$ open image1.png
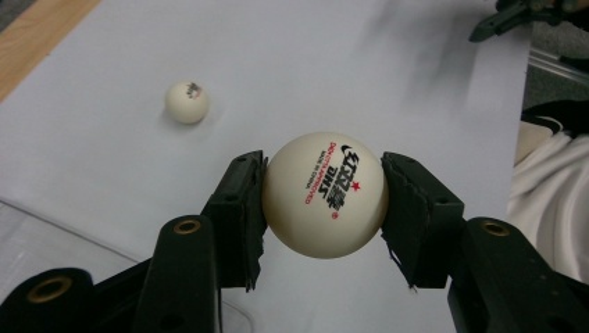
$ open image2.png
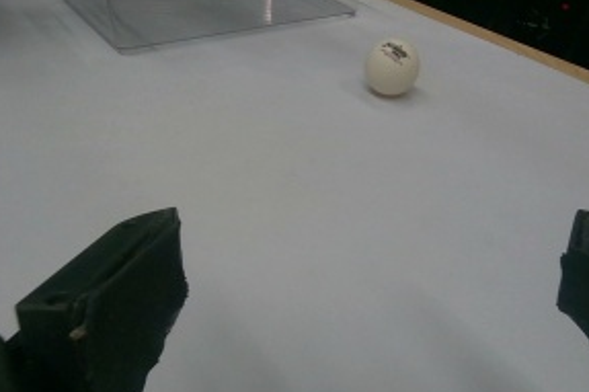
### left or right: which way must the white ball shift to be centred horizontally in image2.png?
left

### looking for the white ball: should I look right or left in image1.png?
left

